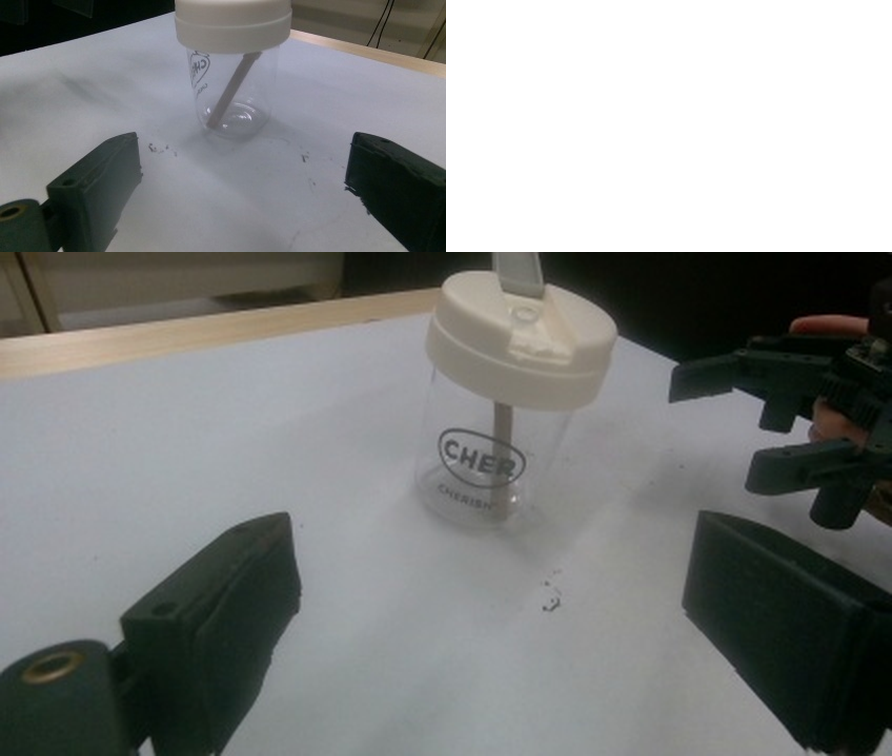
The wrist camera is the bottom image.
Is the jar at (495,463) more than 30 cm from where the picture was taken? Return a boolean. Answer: false
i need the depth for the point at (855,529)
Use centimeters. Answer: 33.8
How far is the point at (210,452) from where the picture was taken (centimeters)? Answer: 25.4
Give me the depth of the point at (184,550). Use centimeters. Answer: 20.3
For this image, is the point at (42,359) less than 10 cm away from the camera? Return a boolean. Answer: false
